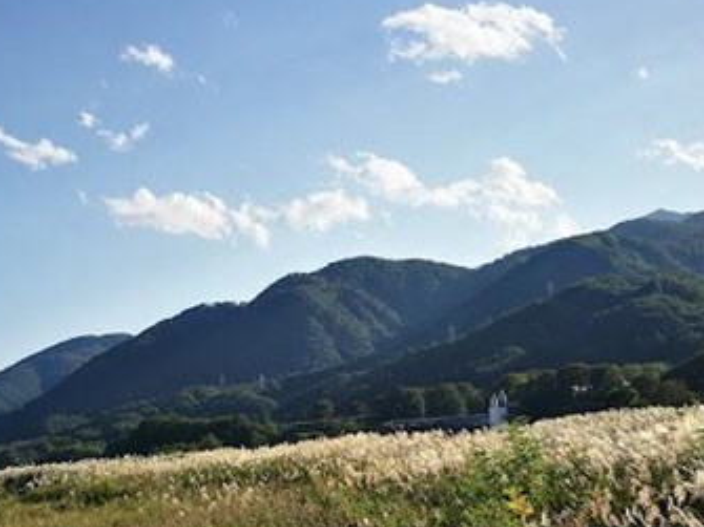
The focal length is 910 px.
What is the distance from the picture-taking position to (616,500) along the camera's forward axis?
27.3 ft

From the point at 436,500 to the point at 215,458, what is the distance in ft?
45.2

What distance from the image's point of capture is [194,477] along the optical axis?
1917cm

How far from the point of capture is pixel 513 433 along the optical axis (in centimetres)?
1031

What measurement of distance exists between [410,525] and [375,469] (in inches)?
178

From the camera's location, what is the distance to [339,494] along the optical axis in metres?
12.1

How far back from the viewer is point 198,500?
14821 millimetres

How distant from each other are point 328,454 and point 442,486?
688 cm

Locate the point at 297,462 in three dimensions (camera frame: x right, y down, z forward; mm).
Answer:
(-1108, 4029, 17972)

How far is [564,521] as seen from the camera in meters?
6.81

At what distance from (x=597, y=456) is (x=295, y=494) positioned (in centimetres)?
520

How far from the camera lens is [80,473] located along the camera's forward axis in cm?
2653

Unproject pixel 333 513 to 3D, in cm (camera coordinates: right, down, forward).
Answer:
(-23, 291, 1039)

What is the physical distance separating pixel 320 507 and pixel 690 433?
4.38 metres

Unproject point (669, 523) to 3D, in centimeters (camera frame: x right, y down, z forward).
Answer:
(214, 178, 629)

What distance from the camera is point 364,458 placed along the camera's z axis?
15099 millimetres

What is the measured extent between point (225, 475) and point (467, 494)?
32.2 feet

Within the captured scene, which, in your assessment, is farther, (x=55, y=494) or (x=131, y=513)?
(x=55, y=494)

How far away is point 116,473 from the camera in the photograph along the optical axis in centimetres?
2417
